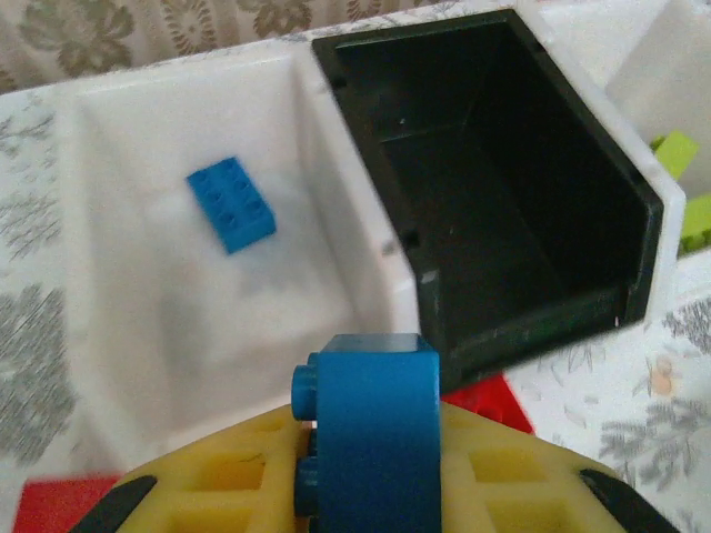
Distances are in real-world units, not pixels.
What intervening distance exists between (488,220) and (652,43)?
0.166 m

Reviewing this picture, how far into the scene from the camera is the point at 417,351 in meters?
0.068

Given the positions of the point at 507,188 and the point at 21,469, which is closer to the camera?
the point at 21,469

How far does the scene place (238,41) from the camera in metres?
0.340

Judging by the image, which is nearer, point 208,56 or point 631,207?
point 631,207

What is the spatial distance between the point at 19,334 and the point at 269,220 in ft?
0.459

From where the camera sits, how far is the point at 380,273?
0.549ft

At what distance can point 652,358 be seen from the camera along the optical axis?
24.0cm

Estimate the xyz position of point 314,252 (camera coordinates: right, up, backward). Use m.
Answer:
(-0.026, 0.008, -0.251)

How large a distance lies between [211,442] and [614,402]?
0.742 feet

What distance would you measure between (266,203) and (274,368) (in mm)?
89

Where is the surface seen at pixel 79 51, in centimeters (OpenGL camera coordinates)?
(-19.6, 15.1, -30.0)

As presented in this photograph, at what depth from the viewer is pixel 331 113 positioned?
0.198 metres

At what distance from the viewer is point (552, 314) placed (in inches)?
7.80

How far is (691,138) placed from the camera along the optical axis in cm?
27.8

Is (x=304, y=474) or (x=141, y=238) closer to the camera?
(x=304, y=474)

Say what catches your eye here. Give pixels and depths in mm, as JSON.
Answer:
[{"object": "black tray", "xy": [489, 200], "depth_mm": 275}, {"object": "blue brick", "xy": [372, 428], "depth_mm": 66}]

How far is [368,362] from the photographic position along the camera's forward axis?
0.217 ft
